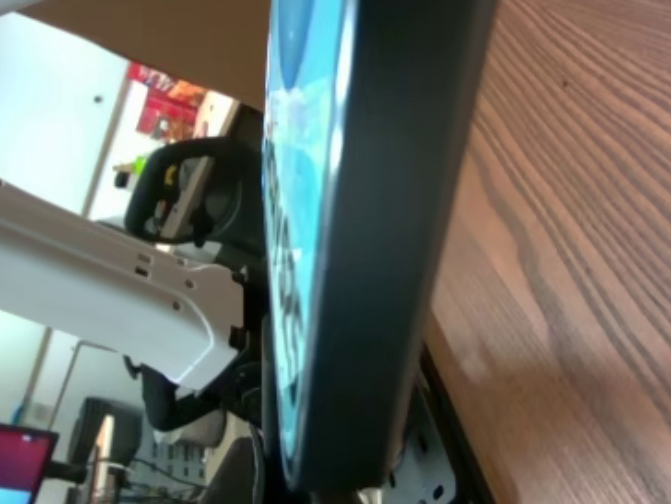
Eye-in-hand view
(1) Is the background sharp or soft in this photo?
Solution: Soft and somewhat blurry
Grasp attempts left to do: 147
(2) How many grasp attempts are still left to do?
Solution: There are 147 grasp attempts left to do.
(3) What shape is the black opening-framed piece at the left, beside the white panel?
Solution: A rounded loop
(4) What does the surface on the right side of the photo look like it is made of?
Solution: Brown wood with visible grain
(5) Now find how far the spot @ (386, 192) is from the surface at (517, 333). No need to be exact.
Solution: Roughly 0.4 m.
